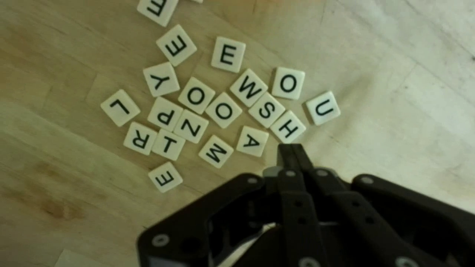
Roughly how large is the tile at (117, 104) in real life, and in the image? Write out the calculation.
Real size ≈ 1.9 cm
Edge pixels: (110, 96), (129, 119)
Apparent size = √((129 - 110)² + (119 - 96)²) = 30 px
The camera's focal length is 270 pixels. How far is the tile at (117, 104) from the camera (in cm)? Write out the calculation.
Depth = focal length × real size / apparent size = 270 × 1.9 / 30 = 17.1 cm
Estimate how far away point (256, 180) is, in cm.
12.0
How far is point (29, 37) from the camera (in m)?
0.167
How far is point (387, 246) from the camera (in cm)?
7.4
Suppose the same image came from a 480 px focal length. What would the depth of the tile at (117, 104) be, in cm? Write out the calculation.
Depth = focal length × real size / apparent size = 480 × 1.9 / 30 = 30.4 cm
